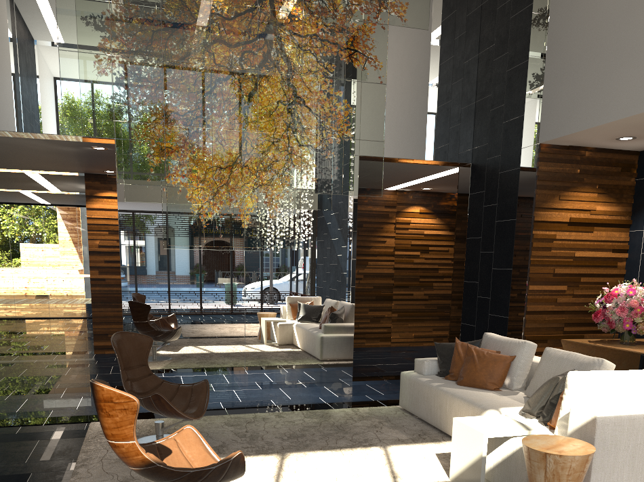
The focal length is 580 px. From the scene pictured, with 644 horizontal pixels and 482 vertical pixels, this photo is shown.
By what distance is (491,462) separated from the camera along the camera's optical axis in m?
3.80

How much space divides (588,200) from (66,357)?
7549 millimetres

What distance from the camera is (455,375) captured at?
17.7 ft

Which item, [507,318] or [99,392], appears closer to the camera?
[99,392]

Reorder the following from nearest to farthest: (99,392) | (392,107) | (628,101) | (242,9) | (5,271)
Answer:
1. (99,392)
2. (628,101)
3. (242,9)
4. (392,107)
5. (5,271)

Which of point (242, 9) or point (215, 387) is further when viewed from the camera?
point (215, 387)

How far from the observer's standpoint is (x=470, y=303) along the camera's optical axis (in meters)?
7.66

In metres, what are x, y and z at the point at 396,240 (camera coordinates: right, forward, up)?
(1.34, 10.78, -0.01)

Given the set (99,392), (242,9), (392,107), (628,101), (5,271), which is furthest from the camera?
(5,271)

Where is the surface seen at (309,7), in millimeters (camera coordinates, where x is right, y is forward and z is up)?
(-127, 6409, 2235)

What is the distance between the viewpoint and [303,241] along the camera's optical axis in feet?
23.8

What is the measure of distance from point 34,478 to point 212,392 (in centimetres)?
292

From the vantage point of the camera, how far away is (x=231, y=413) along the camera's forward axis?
223 inches

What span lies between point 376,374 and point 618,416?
15.8 ft

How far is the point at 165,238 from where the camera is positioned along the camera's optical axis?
681 centimetres

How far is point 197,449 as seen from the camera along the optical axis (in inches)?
130

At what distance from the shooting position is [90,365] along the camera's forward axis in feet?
26.9

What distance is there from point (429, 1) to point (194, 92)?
2.64 meters

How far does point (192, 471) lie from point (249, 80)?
4355mm

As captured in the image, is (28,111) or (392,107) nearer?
(28,111)

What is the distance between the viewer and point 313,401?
20.5 feet

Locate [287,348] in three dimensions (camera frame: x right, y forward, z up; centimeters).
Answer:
(-43, 717, -132)

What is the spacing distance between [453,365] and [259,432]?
1.95 metres
